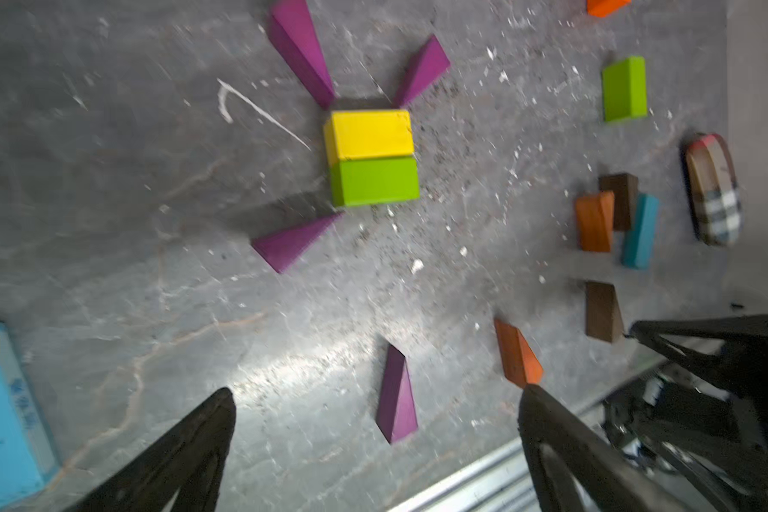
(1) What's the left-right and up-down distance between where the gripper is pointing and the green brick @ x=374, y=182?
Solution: 0.001 meters to the left, then 0.033 meters up
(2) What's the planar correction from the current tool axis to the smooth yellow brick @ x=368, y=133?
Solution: 0.005 meters to the left, then 0.062 meters up
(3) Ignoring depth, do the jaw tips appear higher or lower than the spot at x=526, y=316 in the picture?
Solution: lower
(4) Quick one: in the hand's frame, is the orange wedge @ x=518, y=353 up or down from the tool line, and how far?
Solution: 0.120 meters down
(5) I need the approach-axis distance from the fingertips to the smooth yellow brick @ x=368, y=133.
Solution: 0.148 meters
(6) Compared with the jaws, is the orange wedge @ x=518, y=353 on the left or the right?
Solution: right
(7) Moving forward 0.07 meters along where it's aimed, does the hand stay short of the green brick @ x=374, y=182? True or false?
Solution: true
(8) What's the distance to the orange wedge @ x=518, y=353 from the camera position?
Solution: 0.270 meters
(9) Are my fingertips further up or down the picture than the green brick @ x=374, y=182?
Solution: down
